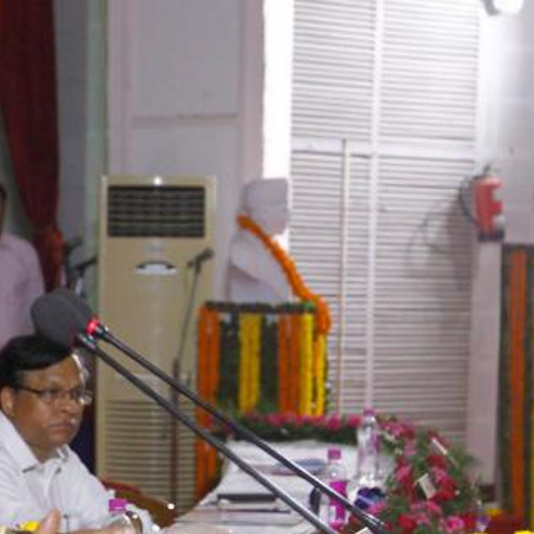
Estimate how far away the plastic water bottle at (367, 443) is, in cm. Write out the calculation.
Opposite edges: (367, 408), (367, 488)
Physical size ≈ 28.2 cm
Size in the image = 488 - 408 = 80 px
Focal length ≈ 2660 px
Depth = focal length × physical size / size in the image = 2660 × 28.2 / 80 = 937.6 cm
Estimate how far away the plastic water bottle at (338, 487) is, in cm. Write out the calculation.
Opposite edges: (334, 447), (334, 529)
Physical size ≈ 26.4 cm
Size in the image = 529 - 447 = 82 px
Depth = focal length × physical size / size in the image = 2660 × 26.4 / 82 = 856.4 cm
